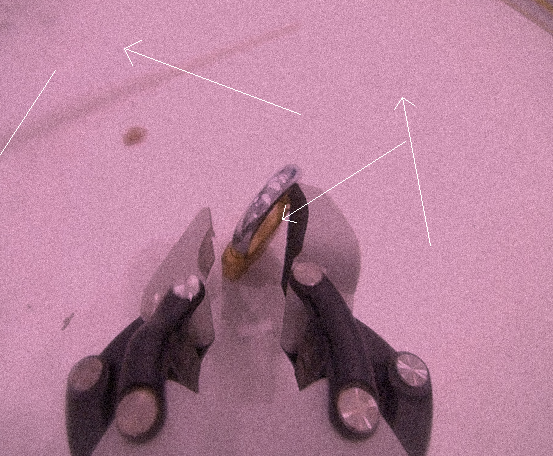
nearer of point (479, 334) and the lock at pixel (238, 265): The lock at pixel (238, 265)
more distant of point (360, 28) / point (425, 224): Point (360, 28)
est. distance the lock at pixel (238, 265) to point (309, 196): 5.4 centimeters
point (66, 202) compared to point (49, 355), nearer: Point (49, 355)
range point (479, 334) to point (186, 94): 22.2 centimeters
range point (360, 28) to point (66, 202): 24.1 centimeters
